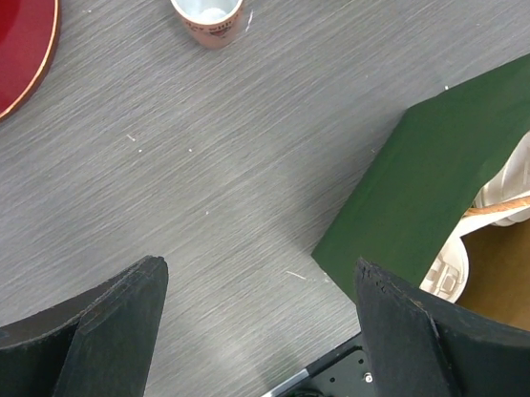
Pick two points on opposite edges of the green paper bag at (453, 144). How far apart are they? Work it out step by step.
Actual size ≈ 19.4 cm
Edge pixels: (340, 289), (524, 56)
Size in pixels = √((524 − 340)² + (289 − 56)²) = 297 px
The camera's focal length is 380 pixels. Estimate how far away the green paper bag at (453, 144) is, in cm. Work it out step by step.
Distance from the camera = focal length × actual size ÷ size in pixels = 380 × 19.4 ÷ 297 = 24.8 cm
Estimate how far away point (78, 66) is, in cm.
41.1
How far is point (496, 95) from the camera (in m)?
0.230
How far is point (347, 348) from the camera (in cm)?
44.7
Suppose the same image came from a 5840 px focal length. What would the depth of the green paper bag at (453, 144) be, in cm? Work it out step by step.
Distance from the camera = focal length × actual size ÷ size in pixels = 5840 × 19.4 ÷ 297 = 381.5 cm
